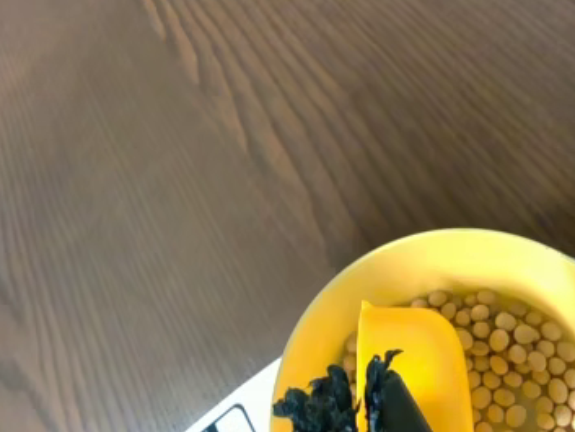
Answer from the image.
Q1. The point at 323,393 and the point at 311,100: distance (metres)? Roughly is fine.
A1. 0.26

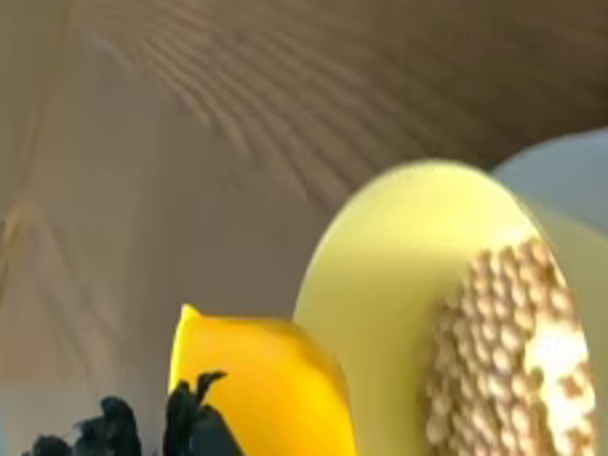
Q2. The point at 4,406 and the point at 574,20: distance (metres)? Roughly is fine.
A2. 0.78

